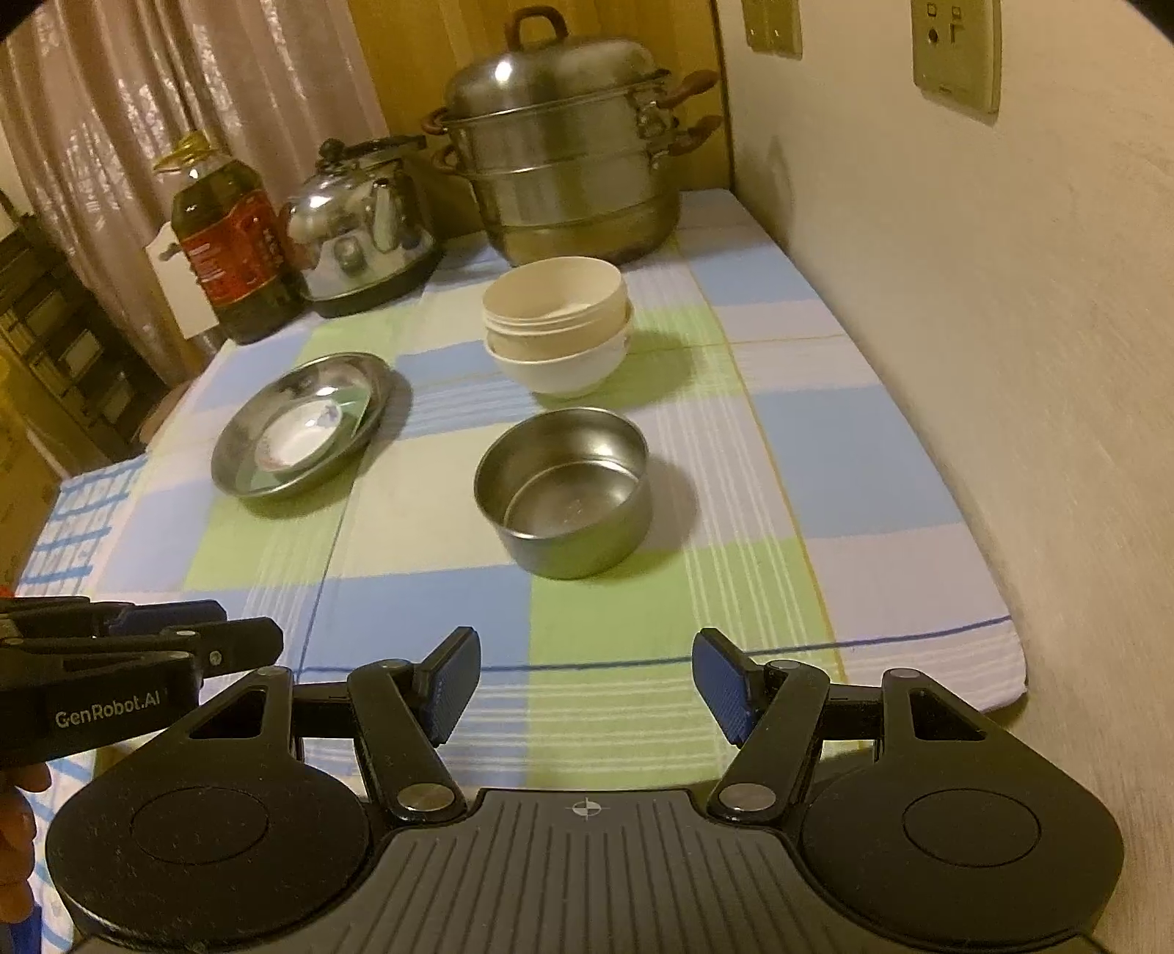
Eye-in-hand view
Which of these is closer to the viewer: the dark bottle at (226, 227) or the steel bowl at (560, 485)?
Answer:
The steel bowl is closest.
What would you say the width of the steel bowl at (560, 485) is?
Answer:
That'd be about 11.1 cm.
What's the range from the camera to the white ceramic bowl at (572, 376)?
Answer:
Roughly 41.8 cm from the viewpoint.
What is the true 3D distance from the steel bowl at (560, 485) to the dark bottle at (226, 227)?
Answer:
About 65.5 cm apart.
